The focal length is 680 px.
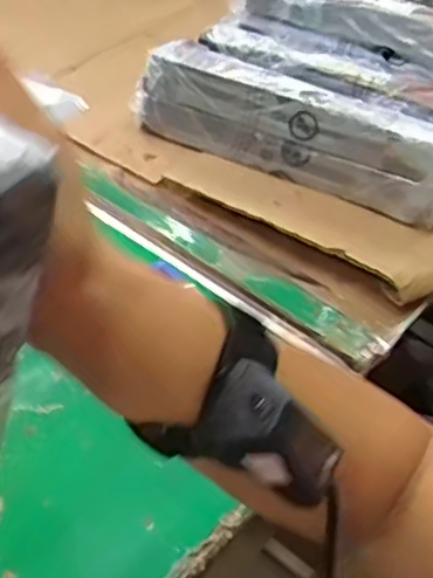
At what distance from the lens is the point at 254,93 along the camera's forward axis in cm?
77.9

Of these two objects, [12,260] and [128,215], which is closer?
[12,260]

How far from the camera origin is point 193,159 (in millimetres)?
810

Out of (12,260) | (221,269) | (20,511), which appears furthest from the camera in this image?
(221,269)

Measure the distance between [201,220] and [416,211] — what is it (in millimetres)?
233

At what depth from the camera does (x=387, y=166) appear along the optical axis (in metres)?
0.765

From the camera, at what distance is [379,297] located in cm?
69.8

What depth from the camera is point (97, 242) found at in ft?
0.836

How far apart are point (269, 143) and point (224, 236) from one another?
0.450 feet

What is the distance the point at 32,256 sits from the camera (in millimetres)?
209

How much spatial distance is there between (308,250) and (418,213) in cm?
14.1

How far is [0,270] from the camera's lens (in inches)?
7.95

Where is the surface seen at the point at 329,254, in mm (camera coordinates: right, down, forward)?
(111, -36, 707)

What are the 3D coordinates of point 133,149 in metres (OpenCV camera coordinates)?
(-0.101, -0.172, 0.824)

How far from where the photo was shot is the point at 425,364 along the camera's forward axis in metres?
1.309

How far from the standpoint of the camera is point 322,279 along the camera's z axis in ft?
2.348

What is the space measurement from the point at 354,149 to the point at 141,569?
489 mm

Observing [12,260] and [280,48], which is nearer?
[12,260]

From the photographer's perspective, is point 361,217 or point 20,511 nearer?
point 20,511

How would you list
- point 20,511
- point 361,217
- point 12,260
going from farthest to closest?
point 361,217
point 20,511
point 12,260

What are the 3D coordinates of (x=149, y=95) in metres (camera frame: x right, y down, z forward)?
(-0.082, -0.235, 0.813)

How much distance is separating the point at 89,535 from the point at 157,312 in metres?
0.291

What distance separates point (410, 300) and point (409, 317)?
1.7 centimetres
